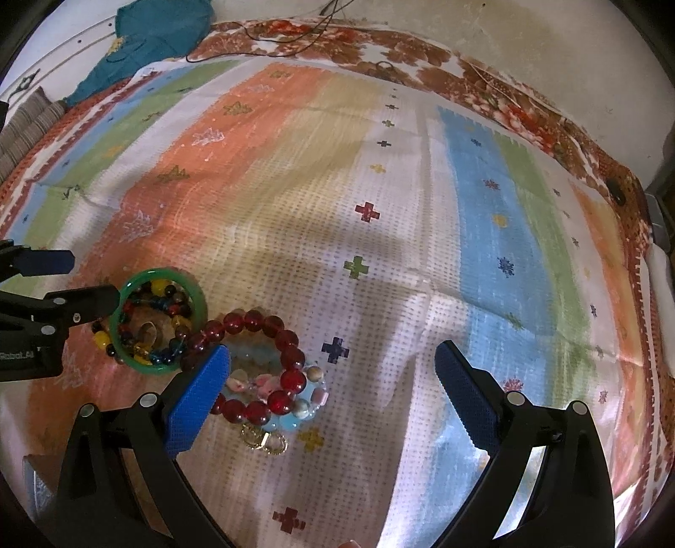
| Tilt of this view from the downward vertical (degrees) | 29 degrees |
